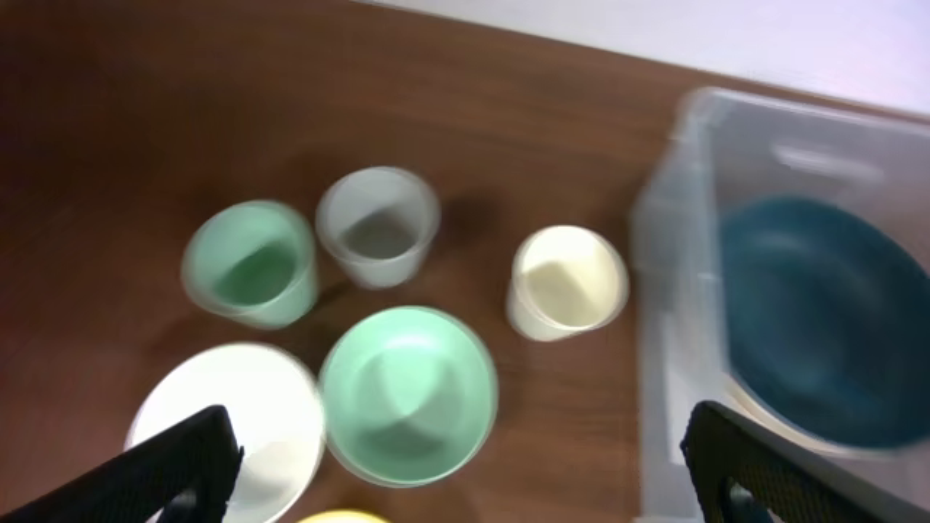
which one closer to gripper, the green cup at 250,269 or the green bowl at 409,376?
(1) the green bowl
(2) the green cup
(1) the green bowl

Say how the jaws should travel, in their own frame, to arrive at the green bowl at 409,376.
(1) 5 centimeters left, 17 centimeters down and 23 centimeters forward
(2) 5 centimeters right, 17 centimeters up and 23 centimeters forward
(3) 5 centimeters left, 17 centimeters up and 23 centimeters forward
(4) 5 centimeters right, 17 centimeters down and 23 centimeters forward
(1) 5 centimeters left, 17 centimeters down and 23 centimeters forward

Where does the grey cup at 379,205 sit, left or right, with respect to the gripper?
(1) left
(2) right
(1) left

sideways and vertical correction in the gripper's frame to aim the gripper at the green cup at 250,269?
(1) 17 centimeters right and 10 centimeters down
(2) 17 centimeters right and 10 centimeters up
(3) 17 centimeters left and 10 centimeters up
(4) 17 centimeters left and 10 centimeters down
(4) 17 centimeters left and 10 centimeters down

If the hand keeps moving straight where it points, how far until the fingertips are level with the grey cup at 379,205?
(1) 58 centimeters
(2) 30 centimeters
(2) 30 centimeters

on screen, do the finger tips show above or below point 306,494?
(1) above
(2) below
(1) above

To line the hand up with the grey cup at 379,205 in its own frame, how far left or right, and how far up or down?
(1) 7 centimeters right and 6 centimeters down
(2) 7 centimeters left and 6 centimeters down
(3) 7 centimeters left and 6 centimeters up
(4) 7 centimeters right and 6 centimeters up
(2) 7 centimeters left and 6 centimeters down

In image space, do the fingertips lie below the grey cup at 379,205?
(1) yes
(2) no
(1) yes

